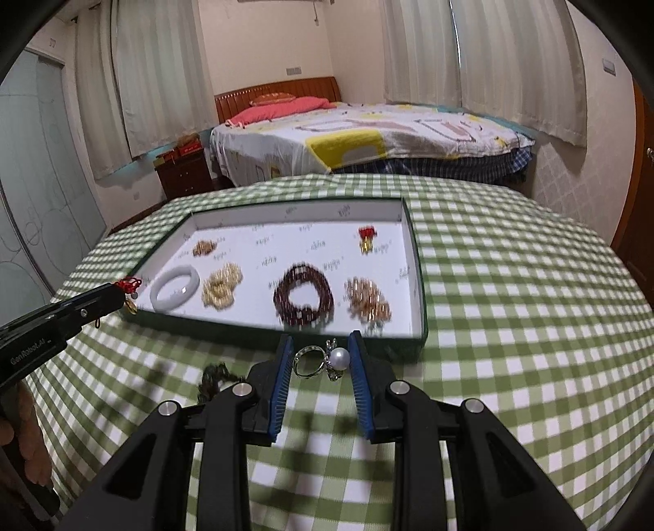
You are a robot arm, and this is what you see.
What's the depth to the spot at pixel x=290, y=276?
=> That's 24.4 cm.
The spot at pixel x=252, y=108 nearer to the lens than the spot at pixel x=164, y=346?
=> No.
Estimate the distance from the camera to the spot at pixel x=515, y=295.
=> It's 19.4 cm away.
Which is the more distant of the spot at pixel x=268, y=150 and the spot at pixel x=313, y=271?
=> The more distant is the spot at pixel x=268, y=150.
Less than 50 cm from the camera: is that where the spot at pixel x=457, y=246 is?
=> Yes.
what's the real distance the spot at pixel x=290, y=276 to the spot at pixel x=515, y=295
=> Straight line: 23.0 cm.
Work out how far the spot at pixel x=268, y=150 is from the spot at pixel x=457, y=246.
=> About 68.5 cm.
